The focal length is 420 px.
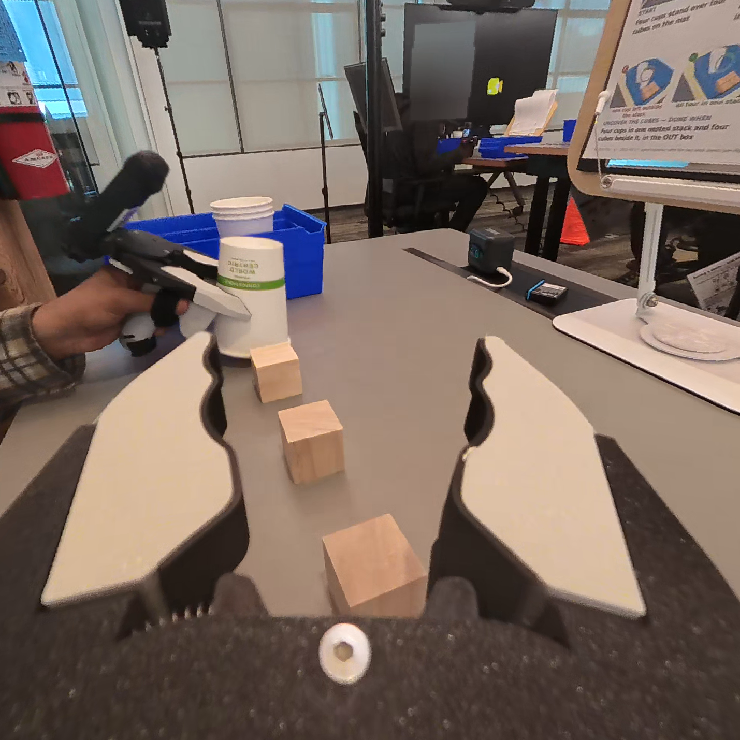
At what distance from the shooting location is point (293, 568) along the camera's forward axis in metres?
0.24

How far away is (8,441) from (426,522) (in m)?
0.35

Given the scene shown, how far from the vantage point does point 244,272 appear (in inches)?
15.74

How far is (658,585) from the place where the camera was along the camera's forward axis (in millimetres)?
64

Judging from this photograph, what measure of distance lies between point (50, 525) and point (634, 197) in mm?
515

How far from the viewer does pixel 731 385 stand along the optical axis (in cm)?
38.6

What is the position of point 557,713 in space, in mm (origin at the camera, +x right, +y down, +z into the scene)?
(20, 37, 46)

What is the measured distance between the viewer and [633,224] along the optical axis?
2416 millimetres

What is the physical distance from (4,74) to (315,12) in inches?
202.56

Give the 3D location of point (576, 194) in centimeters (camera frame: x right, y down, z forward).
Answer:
(126.7, -109.0, 265.2)

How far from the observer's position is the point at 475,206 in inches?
109.92

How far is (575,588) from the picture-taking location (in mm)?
63

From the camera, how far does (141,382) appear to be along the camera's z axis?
0.10m

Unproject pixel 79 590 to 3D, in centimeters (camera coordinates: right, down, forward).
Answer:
(-4.1, 3.1, 5.7)

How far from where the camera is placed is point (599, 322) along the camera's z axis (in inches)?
19.83

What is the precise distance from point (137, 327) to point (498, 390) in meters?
0.43

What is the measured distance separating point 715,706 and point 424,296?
57.3 centimetres

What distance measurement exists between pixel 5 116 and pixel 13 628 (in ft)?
2.94
